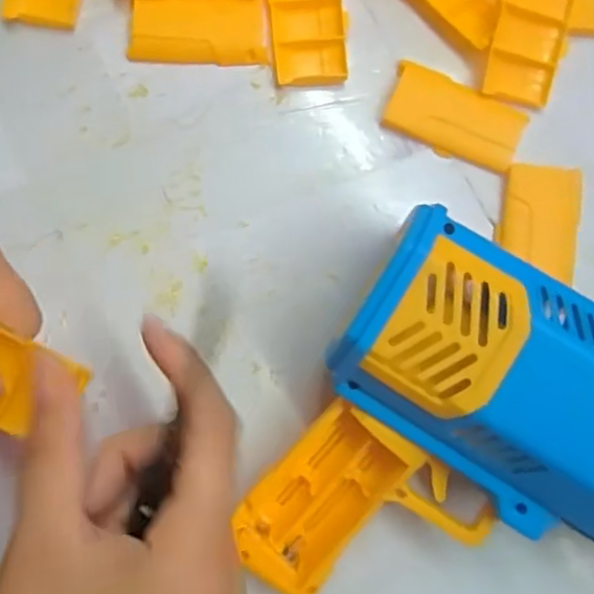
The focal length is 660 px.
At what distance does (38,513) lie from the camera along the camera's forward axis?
193 mm

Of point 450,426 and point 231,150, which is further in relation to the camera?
point 231,150

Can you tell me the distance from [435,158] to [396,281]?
10.6cm

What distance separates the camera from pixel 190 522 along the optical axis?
19.5cm

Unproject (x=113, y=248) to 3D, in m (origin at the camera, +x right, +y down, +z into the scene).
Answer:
(-0.085, -0.023, 0.301)

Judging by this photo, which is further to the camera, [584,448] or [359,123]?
[359,123]

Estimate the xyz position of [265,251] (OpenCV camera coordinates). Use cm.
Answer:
(-1.5, -2.2, 30.6)

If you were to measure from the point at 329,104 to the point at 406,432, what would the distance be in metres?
0.155

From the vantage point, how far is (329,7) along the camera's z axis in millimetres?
307

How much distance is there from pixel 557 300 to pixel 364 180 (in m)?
0.110

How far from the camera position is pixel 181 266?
30.4 centimetres

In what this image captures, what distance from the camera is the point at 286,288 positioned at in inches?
12.00

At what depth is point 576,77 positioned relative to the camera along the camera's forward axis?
0.318m

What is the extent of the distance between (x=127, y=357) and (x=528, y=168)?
204mm

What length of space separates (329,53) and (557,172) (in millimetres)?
121

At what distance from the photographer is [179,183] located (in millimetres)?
304

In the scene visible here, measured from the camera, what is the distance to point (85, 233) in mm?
299

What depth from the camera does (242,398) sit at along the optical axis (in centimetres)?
29.6

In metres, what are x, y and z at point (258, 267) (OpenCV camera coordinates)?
(-0.018, -0.015, 0.306)

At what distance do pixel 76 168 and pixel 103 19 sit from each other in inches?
3.08

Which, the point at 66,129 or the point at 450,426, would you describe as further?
the point at 66,129
